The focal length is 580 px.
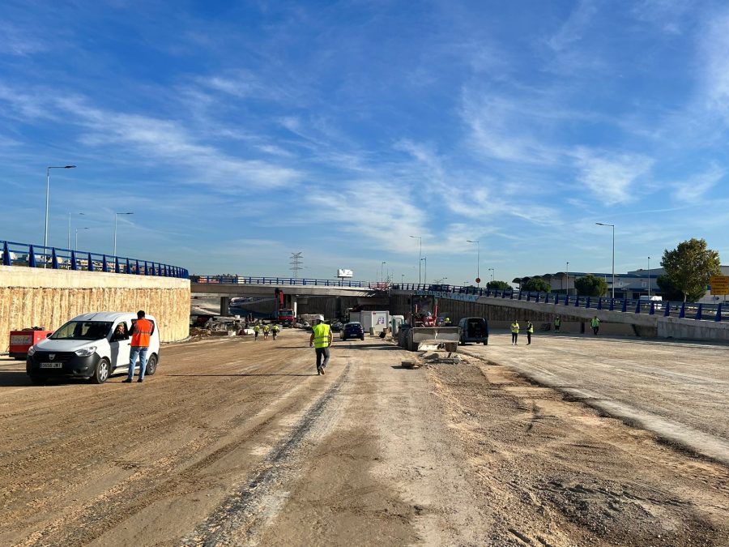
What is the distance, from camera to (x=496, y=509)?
516 cm

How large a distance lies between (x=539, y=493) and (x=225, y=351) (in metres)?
25.9

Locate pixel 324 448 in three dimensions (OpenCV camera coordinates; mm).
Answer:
(-510, 2235, 7414)

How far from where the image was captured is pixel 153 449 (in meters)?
7.28

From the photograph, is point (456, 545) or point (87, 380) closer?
point (456, 545)

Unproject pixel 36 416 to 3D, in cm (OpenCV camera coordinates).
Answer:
(-525, 230, 937)

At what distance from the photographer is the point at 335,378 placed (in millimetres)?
16043

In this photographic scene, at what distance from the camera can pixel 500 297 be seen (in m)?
66.2

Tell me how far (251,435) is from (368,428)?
1.78 m

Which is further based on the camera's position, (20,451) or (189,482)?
(20,451)

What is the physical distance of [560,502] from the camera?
5.35 m

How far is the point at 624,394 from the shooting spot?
12894 mm

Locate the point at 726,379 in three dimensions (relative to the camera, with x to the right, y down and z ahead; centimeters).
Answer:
(982, 288, 1558)

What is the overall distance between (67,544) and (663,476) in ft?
19.0

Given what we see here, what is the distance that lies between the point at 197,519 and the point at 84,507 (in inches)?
42.9

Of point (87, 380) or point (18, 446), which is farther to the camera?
point (87, 380)

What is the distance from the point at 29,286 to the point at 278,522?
82.5ft

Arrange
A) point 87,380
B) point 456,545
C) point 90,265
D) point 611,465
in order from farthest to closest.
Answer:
point 90,265 → point 87,380 → point 611,465 → point 456,545

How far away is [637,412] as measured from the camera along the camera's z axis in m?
10.5

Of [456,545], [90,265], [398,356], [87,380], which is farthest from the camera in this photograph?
[90,265]

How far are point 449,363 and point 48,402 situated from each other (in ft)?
42.9

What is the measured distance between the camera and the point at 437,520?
16.0ft

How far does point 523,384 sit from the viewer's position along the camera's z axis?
1502 cm
